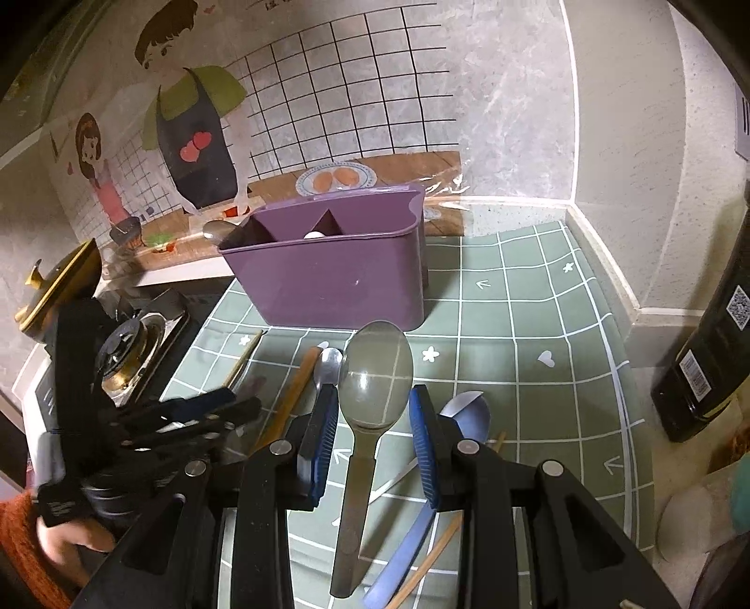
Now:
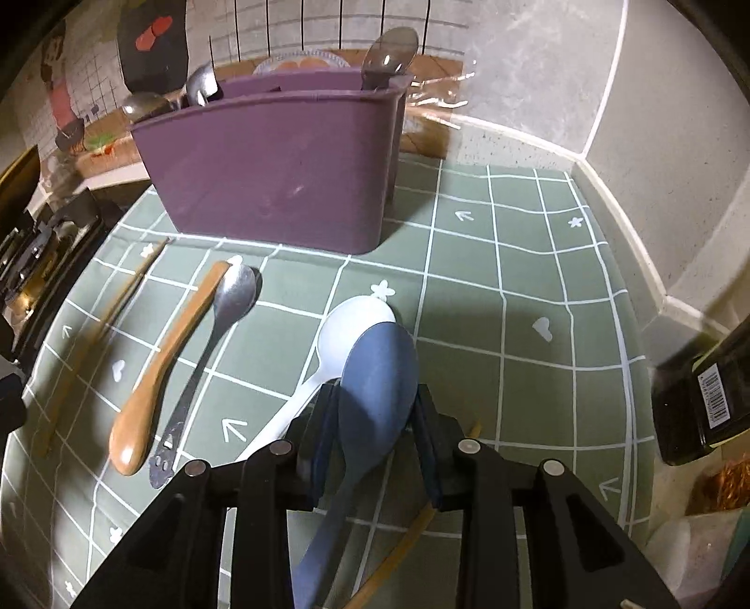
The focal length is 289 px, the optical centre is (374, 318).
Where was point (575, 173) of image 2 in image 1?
[567, 219]
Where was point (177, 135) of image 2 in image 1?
[267, 259]
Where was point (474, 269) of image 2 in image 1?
[493, 326]
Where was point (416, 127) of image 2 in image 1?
[436, 215]
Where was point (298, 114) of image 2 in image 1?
[357, 247]
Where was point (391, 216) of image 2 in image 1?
[429, 296]
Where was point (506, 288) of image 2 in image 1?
[518, 335]
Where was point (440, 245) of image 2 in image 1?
[468, 313]
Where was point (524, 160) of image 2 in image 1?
[525, 220]
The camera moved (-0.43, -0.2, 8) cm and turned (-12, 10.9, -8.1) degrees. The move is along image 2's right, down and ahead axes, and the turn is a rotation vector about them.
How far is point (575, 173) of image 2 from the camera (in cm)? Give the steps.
In image 1: (567, 219)
Lens distortion: too large to triangulate
Depth ≈ 21.4 cm
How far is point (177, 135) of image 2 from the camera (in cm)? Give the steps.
In image 1: (267, 259)
Lens distortion: too large to triangulate
Depth ≈ 11.6 cm
